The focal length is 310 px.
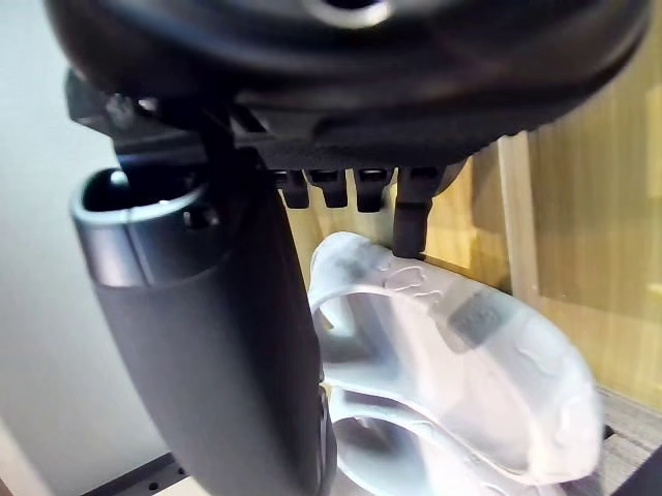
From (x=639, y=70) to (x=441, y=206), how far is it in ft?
0.244

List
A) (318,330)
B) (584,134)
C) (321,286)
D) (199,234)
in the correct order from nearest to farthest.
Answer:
(199,234) < (584,134) < (321,286) < (318,330)

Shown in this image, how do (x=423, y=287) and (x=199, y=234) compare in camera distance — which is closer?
(x=199, y=234)

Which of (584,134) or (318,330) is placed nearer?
(584,134)

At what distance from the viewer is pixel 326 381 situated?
0.507 ft

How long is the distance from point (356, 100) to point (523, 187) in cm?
8.7

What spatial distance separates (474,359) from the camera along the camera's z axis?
0.362 ft

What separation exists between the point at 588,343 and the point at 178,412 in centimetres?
14.5

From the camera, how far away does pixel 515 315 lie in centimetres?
10.9

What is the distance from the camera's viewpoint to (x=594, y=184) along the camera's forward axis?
0.344ft

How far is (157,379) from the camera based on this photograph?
2.37 inches

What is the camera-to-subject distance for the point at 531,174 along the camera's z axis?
11.2 centimetres

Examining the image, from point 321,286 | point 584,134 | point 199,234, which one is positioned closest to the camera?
point 199,234

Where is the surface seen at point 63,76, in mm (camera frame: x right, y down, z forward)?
(-242, -155, 269)

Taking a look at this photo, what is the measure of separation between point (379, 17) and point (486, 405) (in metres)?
0.124

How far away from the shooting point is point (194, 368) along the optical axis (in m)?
0.057

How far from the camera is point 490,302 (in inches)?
4.54

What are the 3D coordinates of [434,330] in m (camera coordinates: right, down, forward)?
(0.039, 0.031, 0.124)

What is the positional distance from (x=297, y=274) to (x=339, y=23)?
49mm

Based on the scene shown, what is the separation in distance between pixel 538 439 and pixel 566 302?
0.052 m

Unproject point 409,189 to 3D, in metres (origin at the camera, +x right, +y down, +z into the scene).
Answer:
(0.025, -0.022, 0.109)

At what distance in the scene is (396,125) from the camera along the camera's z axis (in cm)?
5.3

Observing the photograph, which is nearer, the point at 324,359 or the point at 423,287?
the point at 423,287
